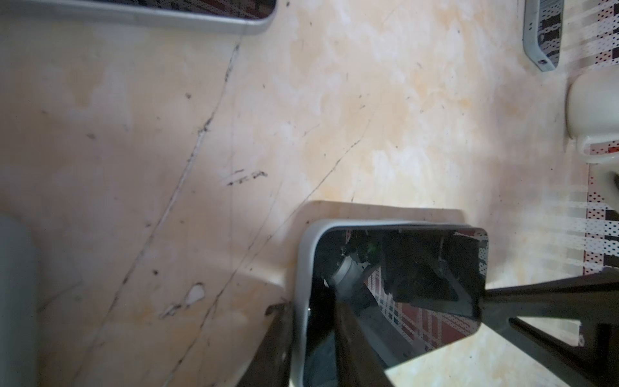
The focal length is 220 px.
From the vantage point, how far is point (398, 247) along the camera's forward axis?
11.3 centimetres

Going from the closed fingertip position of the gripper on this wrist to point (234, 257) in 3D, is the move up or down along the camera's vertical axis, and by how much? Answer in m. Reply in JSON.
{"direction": "up", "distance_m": 0.026}

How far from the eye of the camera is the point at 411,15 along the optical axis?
0.135 m

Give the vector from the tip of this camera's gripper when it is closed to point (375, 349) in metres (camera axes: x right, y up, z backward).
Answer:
(0.030, -0.022, -0.013)

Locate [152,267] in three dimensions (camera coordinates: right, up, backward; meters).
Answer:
(-0.055, -0.024, -0.073)

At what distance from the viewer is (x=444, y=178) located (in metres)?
0.158

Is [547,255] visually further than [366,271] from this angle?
Yes

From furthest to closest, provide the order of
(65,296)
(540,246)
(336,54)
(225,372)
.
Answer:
(540,246), (336,54), (225,372), (65,296)

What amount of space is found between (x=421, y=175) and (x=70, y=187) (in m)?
0.163

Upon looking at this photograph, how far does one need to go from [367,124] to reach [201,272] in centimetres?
10.2

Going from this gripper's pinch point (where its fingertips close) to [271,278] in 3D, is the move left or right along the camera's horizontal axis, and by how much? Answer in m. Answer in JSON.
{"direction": "left", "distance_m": 0.018}

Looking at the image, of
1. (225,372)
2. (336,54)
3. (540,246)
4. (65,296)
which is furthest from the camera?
(540,246)

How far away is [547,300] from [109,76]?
0.236 m

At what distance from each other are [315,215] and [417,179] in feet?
0.260

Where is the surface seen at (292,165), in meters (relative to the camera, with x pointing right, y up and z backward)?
(-0.010, 0.011, -0.097)

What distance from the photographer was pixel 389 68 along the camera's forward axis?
127mm

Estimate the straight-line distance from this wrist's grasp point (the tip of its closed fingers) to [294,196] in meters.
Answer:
0.050

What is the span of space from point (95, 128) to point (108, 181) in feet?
0.049

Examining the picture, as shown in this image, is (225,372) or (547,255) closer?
(225,372)

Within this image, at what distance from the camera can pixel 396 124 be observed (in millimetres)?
130

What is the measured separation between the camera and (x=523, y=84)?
227 mm

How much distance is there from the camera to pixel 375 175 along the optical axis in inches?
4.86

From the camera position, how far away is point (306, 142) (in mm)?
101

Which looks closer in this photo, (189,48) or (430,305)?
(189,48)

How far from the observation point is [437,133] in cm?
15.2

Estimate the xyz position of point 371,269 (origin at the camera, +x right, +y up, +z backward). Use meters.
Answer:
(0.027, -0.035, -0.105)

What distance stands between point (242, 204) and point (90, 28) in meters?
0.066
